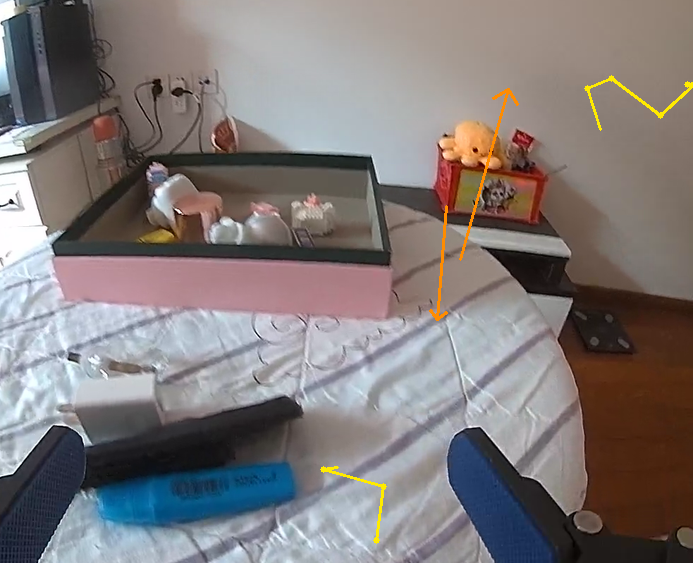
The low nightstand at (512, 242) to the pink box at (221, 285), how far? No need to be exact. 104 cm
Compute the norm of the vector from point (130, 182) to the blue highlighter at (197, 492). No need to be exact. 38 cm
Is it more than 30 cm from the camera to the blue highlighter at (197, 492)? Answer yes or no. no
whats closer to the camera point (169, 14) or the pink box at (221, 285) the pink box at (221, 285)
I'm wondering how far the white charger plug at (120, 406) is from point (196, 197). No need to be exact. 23 cm
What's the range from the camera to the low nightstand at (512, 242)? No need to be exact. 118 cm
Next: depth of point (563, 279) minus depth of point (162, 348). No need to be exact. 97 cm
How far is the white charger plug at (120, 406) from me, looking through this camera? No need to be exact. 20 cm
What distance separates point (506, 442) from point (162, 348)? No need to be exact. 24 cm
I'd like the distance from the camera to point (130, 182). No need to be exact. 45 cm
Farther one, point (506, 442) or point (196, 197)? point (196, 197)
